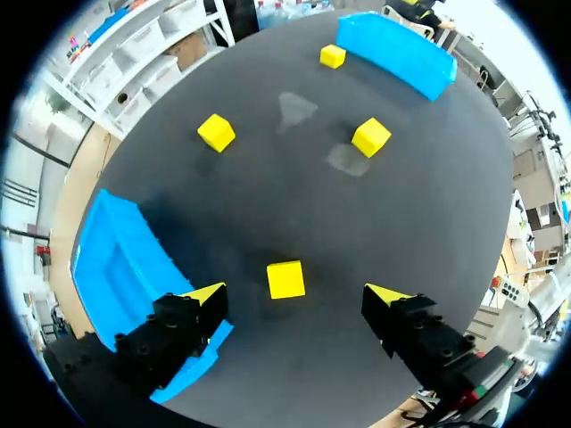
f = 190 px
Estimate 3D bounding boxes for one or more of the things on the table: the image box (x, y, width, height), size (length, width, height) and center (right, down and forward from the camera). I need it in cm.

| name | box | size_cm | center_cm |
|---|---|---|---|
| yellow cube | [352, 118, 40, 40] | [3.5, 3.3, 2.9] | [9.9, -8.8, 19.2] |
| yellow cube | [197, 114, 39, 38] | [3.4, 3.3, 3.0] | [-8.4, -9.7, 20.4] |

